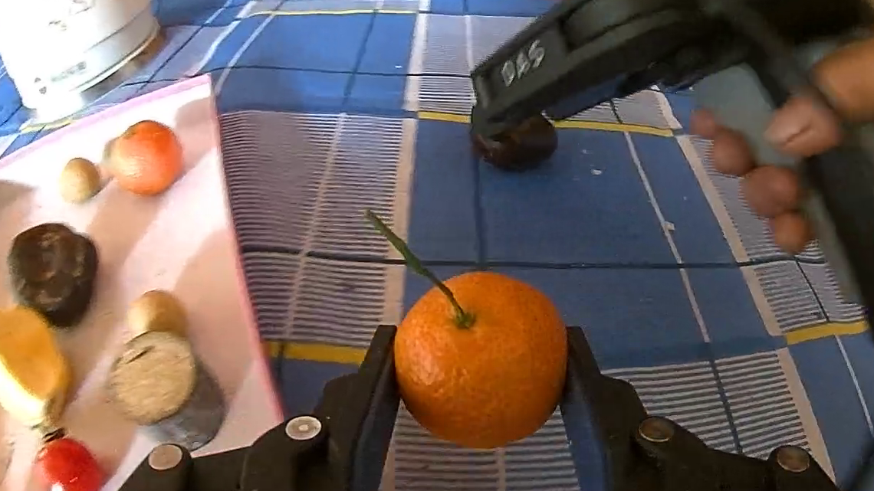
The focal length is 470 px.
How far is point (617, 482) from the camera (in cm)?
6.4
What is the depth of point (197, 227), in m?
0.192
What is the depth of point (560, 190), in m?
0.240
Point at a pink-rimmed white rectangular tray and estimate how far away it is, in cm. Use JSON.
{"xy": [172, 242], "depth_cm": 18.5}
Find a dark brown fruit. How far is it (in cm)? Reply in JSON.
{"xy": [525, 145], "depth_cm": 23.6}
